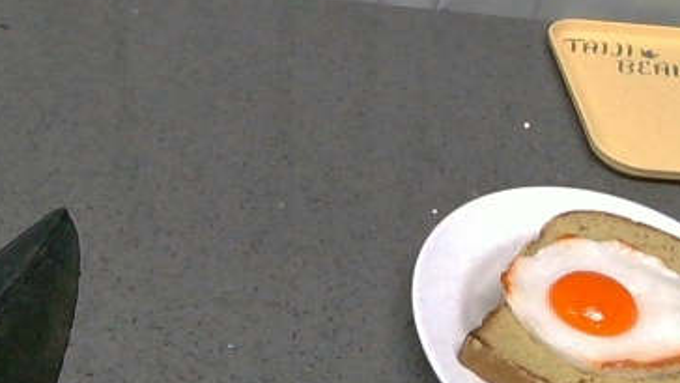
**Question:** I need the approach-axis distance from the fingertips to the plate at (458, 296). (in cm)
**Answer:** 22.2 cm ahead.

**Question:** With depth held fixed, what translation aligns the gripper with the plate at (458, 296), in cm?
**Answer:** 6.8 cm to the right and 23.1 cm down to line up with the plate at (458, 296).

